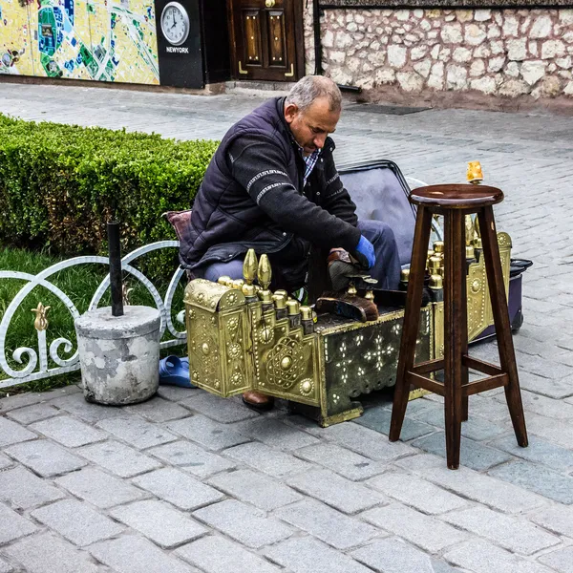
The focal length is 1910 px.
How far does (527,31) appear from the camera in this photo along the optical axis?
2153 cm

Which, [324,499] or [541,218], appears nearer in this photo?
[324,499]

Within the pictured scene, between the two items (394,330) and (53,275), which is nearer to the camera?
(394,330)

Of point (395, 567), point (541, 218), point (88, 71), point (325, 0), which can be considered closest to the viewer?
point (395, 567)

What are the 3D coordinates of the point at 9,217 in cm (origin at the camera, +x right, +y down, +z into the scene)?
(-185, -46, 1274)

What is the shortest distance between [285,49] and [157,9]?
2.38 metres

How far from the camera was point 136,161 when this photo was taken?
428 inches

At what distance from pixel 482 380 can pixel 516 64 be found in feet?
49.5

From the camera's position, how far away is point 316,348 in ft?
25.2

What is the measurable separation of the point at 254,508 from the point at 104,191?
476 cm

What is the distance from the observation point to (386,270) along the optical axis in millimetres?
8802

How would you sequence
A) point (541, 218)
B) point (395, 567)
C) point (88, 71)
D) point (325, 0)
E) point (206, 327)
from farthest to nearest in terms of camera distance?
1. point (88, 71)
2. point (325, 0)
3. point (541, 218)
4. point (206, 327)
5. point (395, 567)

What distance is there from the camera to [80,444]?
7655 mm

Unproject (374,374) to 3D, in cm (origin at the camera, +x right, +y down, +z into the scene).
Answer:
(38, 38, 811)

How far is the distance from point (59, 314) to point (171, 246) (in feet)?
2.31

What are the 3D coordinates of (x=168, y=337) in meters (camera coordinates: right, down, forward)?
(-0.61, 0.26, 9.87)

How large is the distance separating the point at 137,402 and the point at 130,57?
66.2 ft

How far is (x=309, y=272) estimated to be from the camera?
896 cm

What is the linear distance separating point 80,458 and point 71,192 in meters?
4.42

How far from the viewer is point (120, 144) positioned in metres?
12.1

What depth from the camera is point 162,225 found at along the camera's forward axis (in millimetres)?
10608

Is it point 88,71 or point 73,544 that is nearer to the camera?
point 73,544

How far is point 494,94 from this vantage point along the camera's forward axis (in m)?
22.4
